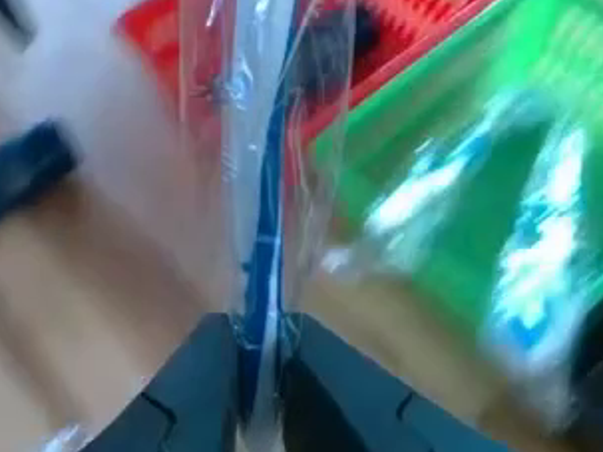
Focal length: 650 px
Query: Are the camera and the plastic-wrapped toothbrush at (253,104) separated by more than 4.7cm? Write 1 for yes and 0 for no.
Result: 1
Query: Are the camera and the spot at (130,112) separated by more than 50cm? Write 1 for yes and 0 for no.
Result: 0
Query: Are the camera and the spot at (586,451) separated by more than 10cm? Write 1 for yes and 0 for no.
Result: 1
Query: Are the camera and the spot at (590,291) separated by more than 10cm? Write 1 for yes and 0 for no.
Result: 1
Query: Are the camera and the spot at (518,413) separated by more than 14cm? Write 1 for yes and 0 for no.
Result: 1
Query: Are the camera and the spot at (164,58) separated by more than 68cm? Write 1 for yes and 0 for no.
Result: 0
